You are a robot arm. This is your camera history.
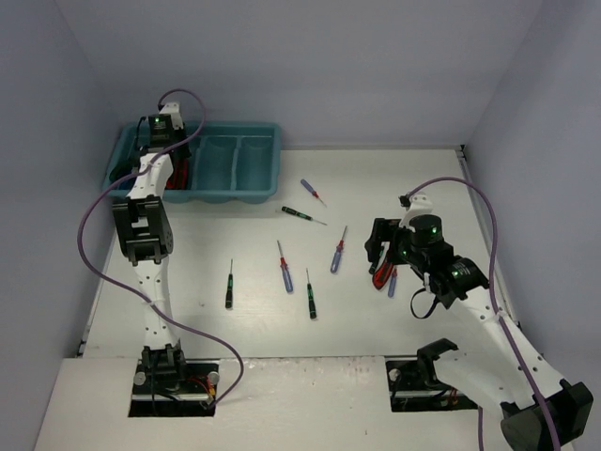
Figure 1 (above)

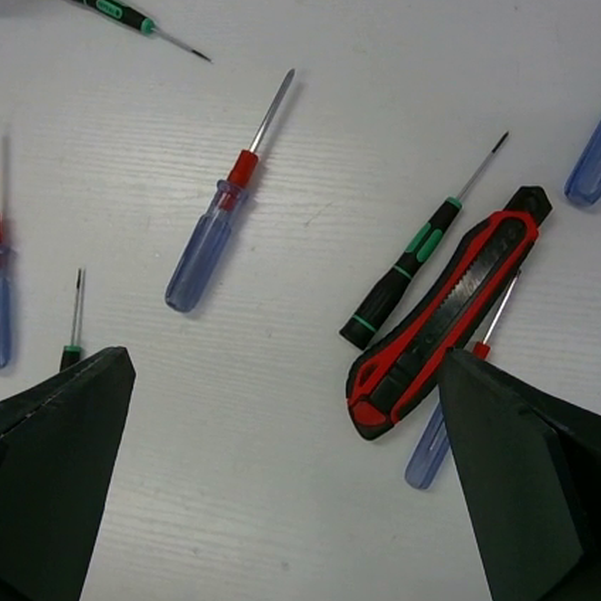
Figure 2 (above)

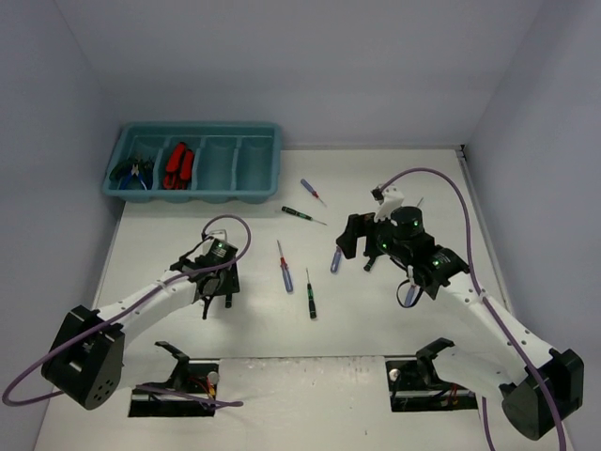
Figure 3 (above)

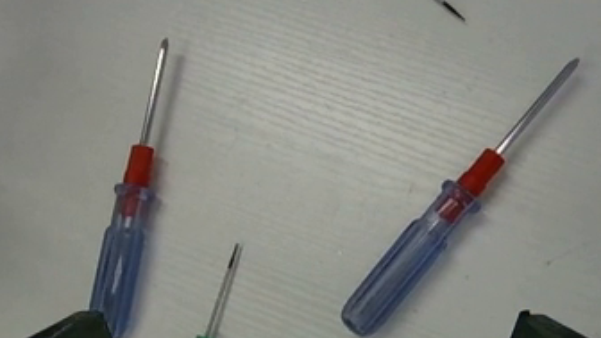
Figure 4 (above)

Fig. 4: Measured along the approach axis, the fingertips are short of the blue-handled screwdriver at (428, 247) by 118 mm.
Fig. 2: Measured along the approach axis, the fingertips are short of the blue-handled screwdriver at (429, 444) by 46 mm.
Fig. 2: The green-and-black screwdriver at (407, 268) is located 170 mm from the end effector's fingertips.
